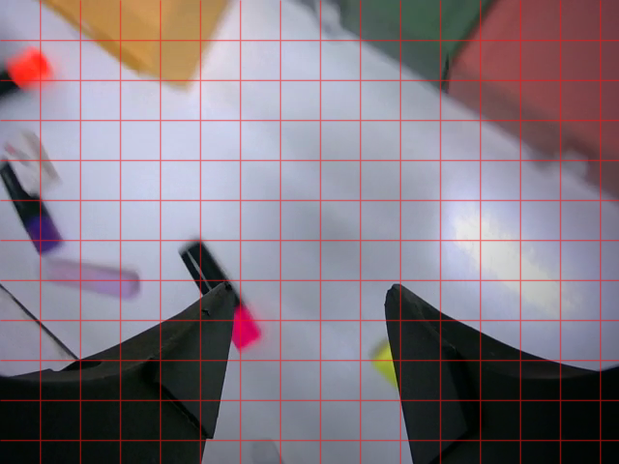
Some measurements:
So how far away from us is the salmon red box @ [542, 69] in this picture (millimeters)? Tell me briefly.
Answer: 204mm.
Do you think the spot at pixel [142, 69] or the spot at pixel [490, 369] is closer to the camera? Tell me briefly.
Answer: The spot at pixel [490, 369].
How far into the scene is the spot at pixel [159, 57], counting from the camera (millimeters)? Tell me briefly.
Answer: Somewhere near 287mm.
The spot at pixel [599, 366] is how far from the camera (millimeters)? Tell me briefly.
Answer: Estimated at 275mm.
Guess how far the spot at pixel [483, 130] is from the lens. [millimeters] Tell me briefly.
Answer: The depth is 281mm.
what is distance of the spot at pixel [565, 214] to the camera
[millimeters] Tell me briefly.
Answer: Its depth is about 272mm.
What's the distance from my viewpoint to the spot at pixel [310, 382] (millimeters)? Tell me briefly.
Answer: 332mm from the camera.
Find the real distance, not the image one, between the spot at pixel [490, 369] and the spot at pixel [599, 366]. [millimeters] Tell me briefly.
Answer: The distance is about 283mm.
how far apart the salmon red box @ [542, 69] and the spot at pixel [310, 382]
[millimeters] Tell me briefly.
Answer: Approximately 283mm.
